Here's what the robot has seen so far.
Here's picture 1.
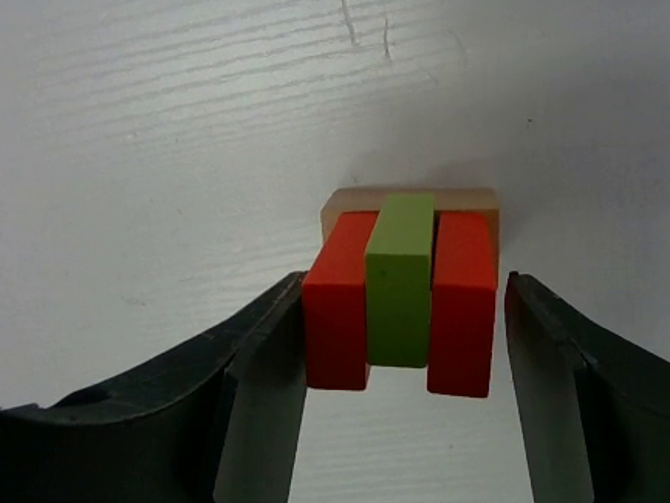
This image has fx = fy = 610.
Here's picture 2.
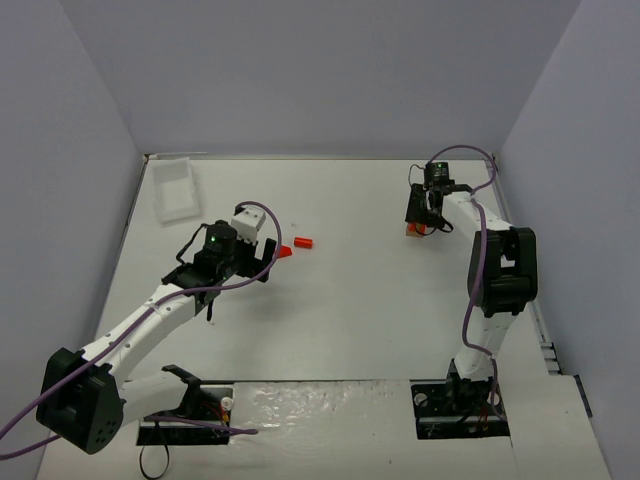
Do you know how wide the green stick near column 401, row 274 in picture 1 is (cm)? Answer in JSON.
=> {"result_cm": 1.3}
